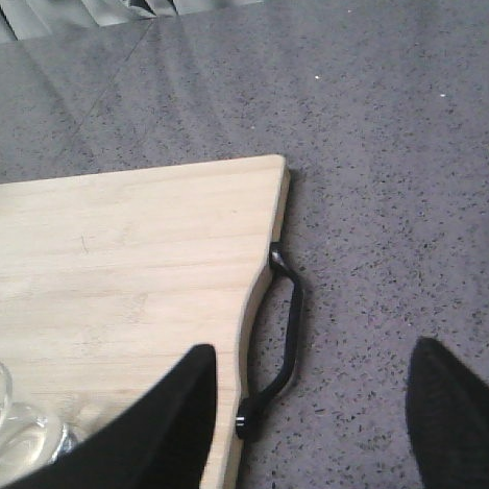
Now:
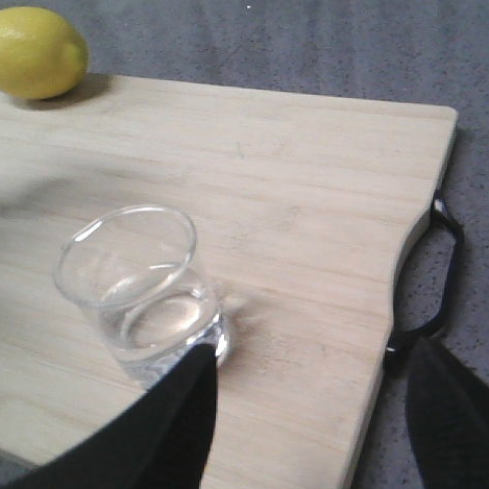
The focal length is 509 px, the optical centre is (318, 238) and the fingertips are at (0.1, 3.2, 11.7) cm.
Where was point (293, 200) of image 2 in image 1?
[140, 287]
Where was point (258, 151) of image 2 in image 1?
[102, 242]
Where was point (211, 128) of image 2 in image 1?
[54, 228]
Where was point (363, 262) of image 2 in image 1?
[209, 336]
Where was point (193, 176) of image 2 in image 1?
[40, 285]
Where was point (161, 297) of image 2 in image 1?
[6, 438]
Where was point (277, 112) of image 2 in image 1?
[118, 194]
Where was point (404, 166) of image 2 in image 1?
[240, 225]
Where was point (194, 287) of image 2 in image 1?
[39, 417]
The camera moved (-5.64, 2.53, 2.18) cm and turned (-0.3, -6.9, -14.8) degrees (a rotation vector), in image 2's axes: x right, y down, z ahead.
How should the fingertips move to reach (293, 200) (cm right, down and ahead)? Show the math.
Same point in image 1: (140, 287)
Lens distortion: small
Without the rotation = (140, 287) rotated by (0.3, 6.9, 14.8) degrees = (200, 245)
Disparity in x = 200 - 293 = -93 px
Pixels from centre = 200 - 318 = -118 px
Depth = (focal length × move right - pixels from centre × move ahead) / disparity = (509 × (-5.64) - (-118) × 2.18) / (-93) = (-2870.76 - (-257.24)) / (-93) = -2613.52 / (-93) = 28.1 cm
Right of the camera = (x - centre x) × depth / focal length = (293 - 318) × 28.1 / 509 = -1.4 cm
Down from the camera = (y - centre y) × depth / focal length = (200 - 238) × 28.1 / 509 = -2.1 cm
Offset = (right, down, depth) - fingertips = (-1.4, -2.1, 28.1) - (0.1, 3.2, 11.7) = (-1.5, -5.3, 16.4) cm
Would closing now pinch that exact spot? no
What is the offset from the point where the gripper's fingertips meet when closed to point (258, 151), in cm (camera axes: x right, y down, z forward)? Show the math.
Same point in image 1: (102, 242)
Lens distortion: small
Without the rotation = (102, 242) rotated by (0.3, 6.9, 14.8) degrees = (177, 194)
Disparity in x = 177 - 258 = -81 px
Pixels from centre = 177 - 318 = -141 px
Depth = (focal length × move right - pixels from centre × move ahead) / disparity = (509 × (-5.64) - (-141) × 2.18) / (-81) = (-2870.76 - (-307.38)) / (-81) = -2563.38 / (-81) = 31.6 cm
Right of the camera = (x - centre x) × depth / focal length = (258 - 318) × 31.6 / 509 = -3.7 cm
Down from the camera = (y - centre y) × depth / focal length = (151 - 238) × 31.6 / 509 = -5.4 cm
Offset = (right, down, depth) - fingertips = (-3.7, -5.4, 31.6) - (0.1, 3.2, 11.7) = (-3.8, -8.6, 19.9) cm
Would closing now pinch that exact spot? no
